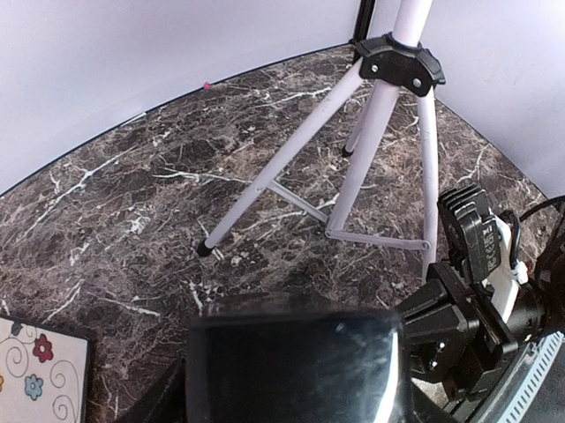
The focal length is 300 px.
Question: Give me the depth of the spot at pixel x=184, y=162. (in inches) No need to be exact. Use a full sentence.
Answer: Relative to the camera, the spot at pixel x=184, y=162 sits at a depth of 19 in.

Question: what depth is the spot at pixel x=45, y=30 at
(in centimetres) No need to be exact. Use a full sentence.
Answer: The estimated depth of the spot at pixel x=45, y=30 from the camera is 33 cm.

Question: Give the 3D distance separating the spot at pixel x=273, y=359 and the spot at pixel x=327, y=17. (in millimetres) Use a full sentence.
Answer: The estimated distance from the spot at pixel x=327, y=17 to the spot at pixel x=273, y=359 is 831 mm.

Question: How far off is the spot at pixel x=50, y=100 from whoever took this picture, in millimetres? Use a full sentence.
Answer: The spot at pixel x=50, y=100 is at a depth of 421 mm.

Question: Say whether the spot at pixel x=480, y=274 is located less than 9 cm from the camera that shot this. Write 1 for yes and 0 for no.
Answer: 0

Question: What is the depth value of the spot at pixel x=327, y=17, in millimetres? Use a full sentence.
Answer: The spot at pixel x=327, y=17 has a depth from the camera of 673 mm.

